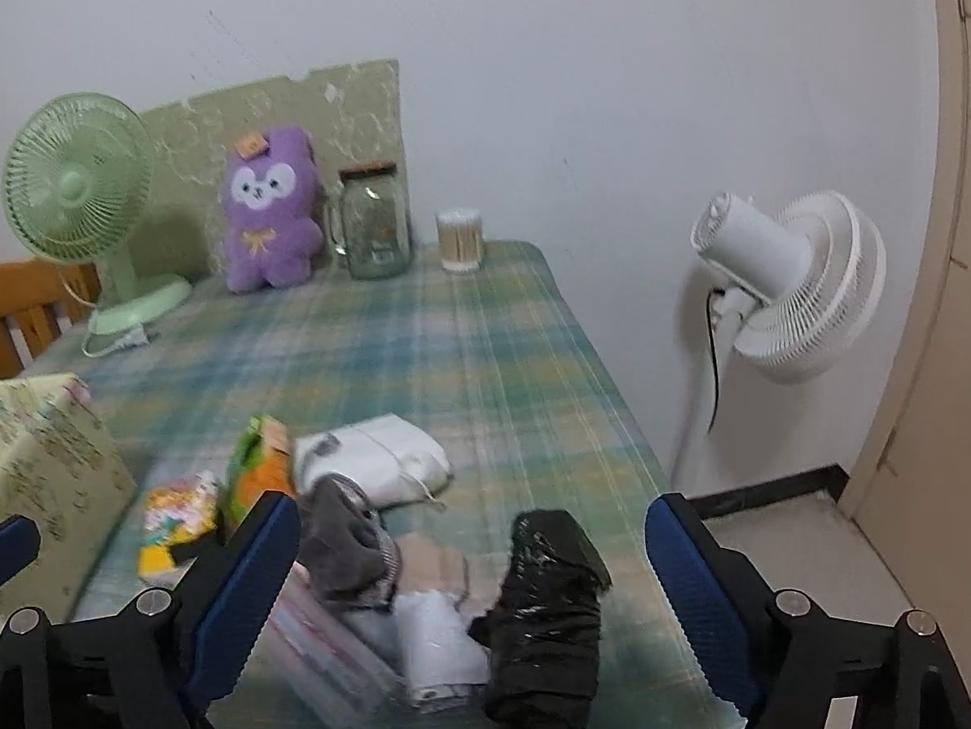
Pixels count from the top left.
Estimate the jar's real width, not how big it looks in the image.

Approximately 8.5 centimetres

Between the green fan and the plush toy, which is at greater depth?

The plush toy

